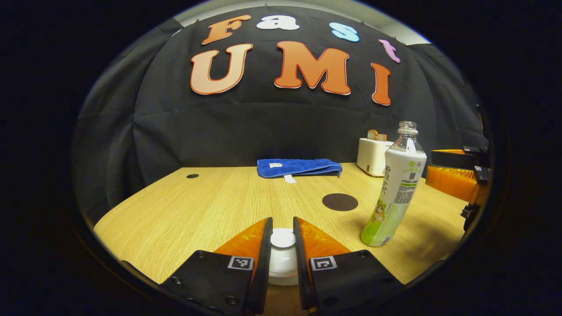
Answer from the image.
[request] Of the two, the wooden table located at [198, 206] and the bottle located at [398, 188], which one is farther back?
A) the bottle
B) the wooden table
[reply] B) the wooden table
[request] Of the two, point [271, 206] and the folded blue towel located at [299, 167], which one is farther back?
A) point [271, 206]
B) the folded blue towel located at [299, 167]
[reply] B) the folded blue towel located at [299, 167]
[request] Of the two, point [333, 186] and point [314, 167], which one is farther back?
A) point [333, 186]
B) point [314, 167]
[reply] B) point [314, 167]
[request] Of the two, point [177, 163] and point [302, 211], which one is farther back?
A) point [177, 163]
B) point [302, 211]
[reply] A) point [177, 163]
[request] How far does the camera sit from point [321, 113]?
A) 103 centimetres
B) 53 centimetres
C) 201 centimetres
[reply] B) 53 centimetres
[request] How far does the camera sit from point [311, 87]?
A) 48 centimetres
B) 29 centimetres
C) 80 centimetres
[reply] A) 48 centimetres
